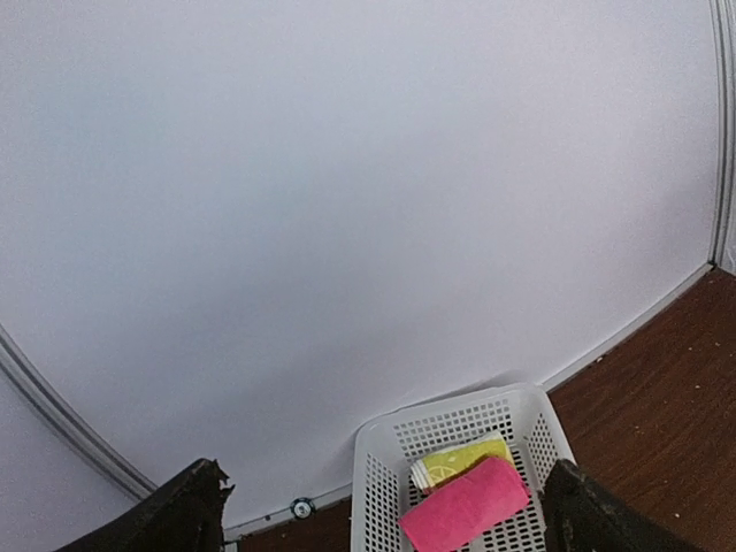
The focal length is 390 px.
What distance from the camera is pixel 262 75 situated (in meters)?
0.313

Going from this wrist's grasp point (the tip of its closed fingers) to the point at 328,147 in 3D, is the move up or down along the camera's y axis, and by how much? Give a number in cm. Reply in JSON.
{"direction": "up", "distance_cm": 19.0}

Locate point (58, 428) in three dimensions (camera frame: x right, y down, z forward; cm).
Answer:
(-40.7, 17.9, 35.4)

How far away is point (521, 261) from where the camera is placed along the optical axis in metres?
0.490

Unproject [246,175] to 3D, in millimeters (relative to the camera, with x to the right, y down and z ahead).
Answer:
(-126, -108, 348)

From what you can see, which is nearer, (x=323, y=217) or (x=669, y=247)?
(x=323, y=217)

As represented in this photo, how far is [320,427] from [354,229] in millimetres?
279

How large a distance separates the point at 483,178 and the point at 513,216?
0.225 feet

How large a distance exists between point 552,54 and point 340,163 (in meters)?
0.298

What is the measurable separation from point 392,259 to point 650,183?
46.1cm

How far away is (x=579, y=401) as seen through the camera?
0.543 meters

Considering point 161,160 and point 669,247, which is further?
point 669,247

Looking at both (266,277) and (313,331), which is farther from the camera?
(313,331)

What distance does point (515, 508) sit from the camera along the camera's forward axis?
0.404 m

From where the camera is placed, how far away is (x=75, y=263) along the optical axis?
32.2 centimetres

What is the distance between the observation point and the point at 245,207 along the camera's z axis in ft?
1.185

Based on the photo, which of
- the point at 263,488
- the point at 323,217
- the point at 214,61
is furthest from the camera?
the point at 263,488

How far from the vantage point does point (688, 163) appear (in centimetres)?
52.7

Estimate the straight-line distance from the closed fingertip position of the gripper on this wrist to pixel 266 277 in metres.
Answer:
0.333

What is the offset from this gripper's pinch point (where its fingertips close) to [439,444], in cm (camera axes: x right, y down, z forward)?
(8.9, 17.5, 43.4)

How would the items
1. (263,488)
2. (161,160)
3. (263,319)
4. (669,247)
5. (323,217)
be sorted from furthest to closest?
1. (669,247)
2. (263,488)
3. (263,319)
4. (323,217)
5. (161,160)

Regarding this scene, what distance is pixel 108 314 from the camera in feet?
1.167

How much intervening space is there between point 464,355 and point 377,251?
0.209m

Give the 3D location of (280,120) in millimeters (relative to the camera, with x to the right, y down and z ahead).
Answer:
(-93, -159, 336)

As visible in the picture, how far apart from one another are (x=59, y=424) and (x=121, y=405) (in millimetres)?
96

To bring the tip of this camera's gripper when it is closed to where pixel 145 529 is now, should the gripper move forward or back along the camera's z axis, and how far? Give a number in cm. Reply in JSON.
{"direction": "back", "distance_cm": 3.6}

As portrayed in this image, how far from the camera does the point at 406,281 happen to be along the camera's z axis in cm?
45.0
